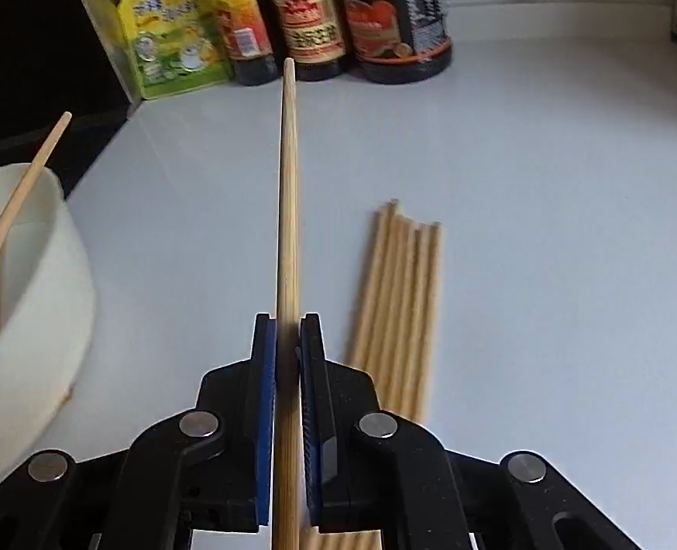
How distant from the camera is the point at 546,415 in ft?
0.673

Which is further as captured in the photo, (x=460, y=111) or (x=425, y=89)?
(x=425, y=89)

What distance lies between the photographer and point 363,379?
0.101m

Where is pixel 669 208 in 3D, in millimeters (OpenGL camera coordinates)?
(227, 37, -265)

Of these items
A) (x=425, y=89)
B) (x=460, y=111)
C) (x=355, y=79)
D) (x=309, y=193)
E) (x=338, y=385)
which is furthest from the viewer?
(x=355, y=79)

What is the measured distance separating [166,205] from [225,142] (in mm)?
90

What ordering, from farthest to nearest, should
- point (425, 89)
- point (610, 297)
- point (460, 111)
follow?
point (425, 89) > point (460, 111) > point (610, 297)

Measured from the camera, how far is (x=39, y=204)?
33.7cm

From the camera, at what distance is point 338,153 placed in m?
0.374

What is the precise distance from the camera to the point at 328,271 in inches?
11.53

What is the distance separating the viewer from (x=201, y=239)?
1.105ft

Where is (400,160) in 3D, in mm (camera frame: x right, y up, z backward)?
(48, 85, -352)

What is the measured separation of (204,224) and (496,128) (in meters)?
0.243

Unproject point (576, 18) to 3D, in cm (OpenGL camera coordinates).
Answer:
(27.4, 27.1, -42.4)

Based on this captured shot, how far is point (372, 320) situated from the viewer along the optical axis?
259mm

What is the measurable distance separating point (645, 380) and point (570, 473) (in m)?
0.063

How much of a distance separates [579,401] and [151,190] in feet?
1.208

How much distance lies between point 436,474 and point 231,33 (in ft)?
1.582

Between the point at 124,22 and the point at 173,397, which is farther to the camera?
the point at 124,22

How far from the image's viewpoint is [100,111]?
0.529 m

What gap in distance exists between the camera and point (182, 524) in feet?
0.205

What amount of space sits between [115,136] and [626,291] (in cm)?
52.4

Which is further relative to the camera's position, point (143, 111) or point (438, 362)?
point (143, 111)
